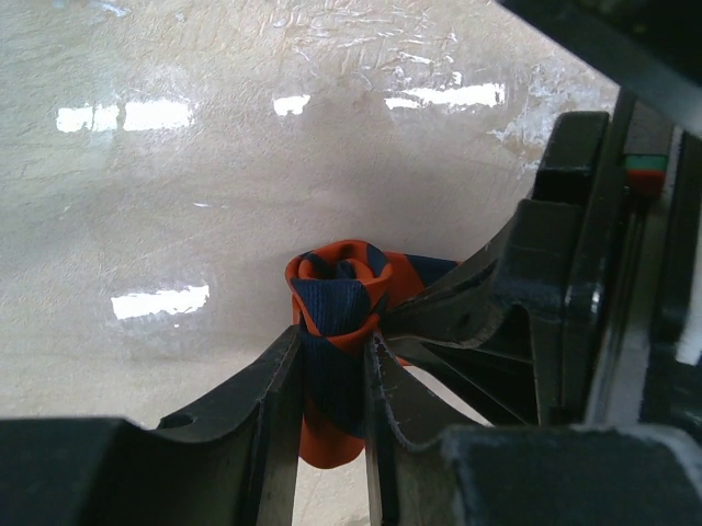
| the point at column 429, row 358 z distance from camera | 6.3 inches |
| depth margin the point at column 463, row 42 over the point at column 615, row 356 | 4.4 inches |
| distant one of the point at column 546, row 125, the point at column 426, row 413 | The point at column 546, row 125 |
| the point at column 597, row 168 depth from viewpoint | 3.3 inches |
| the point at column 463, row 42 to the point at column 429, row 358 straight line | 5.2 inches |
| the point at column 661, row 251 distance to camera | 2.8 inches |
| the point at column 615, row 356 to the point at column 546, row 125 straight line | 6.2 inches |
